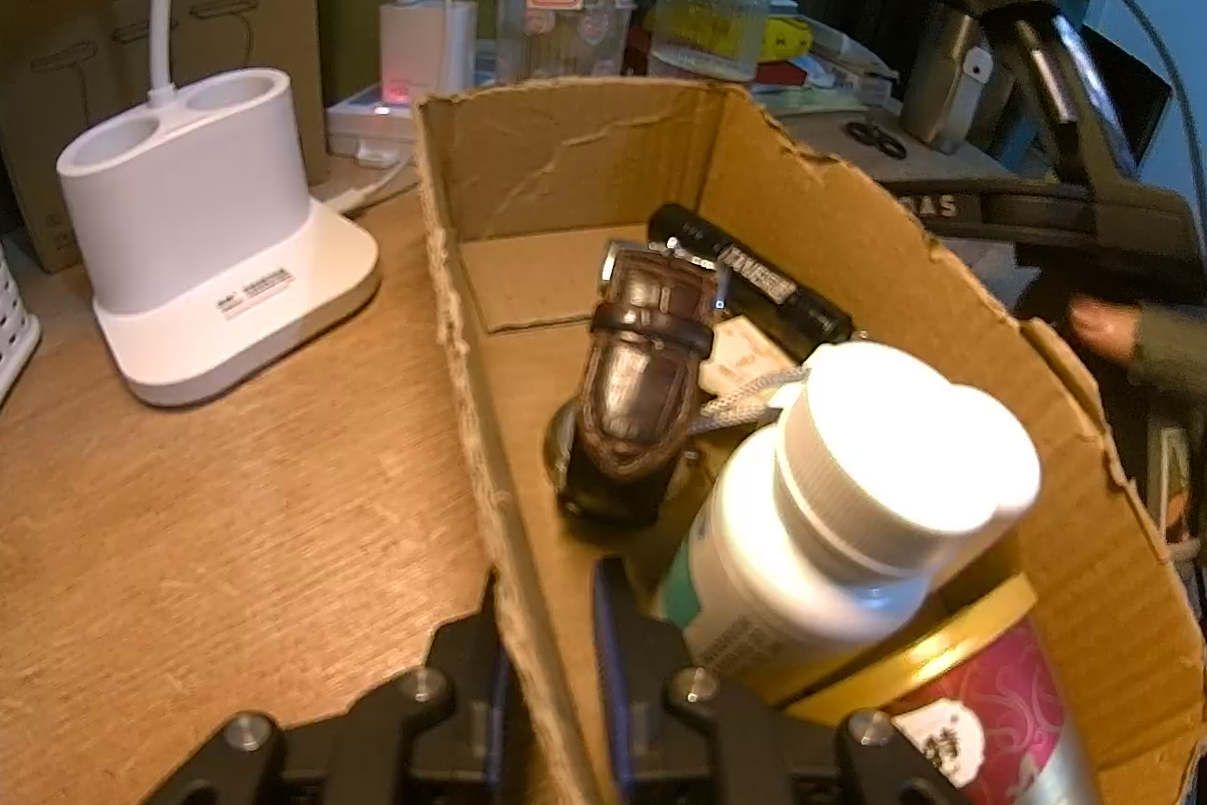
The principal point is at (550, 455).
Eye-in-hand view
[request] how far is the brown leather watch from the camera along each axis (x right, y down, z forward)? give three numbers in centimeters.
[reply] (2.0, -2.5, 10.0)
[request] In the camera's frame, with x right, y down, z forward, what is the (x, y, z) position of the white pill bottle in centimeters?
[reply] (4.2, 0.5, 6.2)
